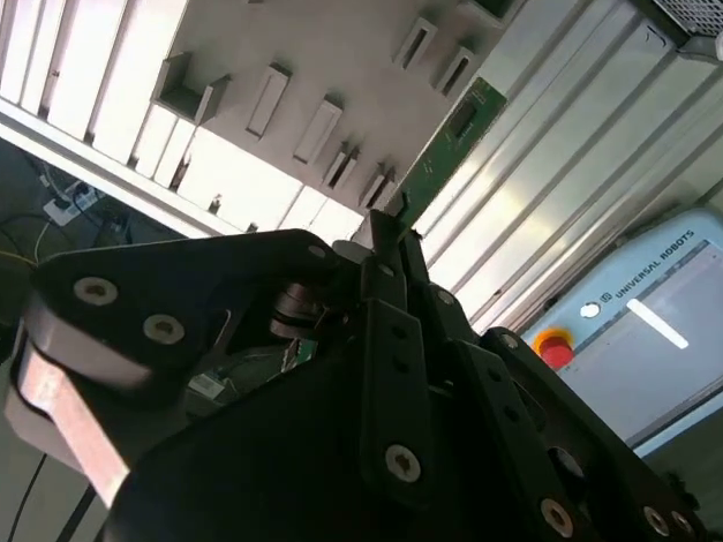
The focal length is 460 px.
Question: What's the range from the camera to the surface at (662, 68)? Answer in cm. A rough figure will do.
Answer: Depth: 34 cm.

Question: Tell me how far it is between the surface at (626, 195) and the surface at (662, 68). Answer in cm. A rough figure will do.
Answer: roughly 10 cm

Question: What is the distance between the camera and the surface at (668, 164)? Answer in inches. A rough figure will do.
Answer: Roughly 15 in.

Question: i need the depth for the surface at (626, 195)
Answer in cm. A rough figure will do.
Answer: The camera is 40 cm from the surface at (626, 195).

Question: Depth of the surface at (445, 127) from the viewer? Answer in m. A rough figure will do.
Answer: Approximately 0.16 m.

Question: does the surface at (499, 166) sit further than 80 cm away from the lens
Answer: No

